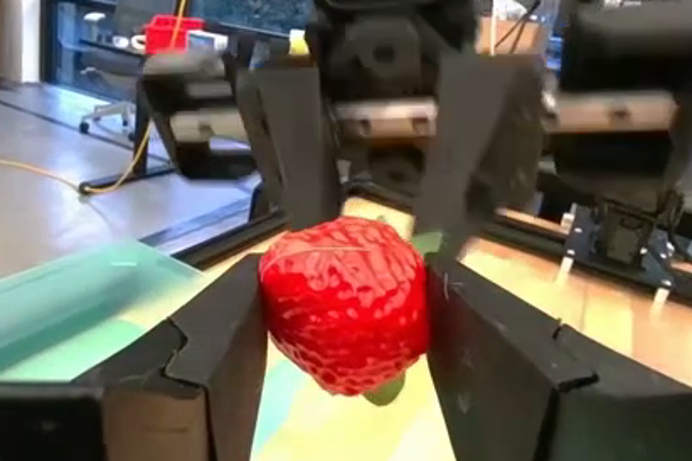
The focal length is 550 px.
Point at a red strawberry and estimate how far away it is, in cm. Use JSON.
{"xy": [342, 273], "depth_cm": 9.2}
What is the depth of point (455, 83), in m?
0.163
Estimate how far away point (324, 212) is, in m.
0.160
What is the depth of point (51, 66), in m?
4.662
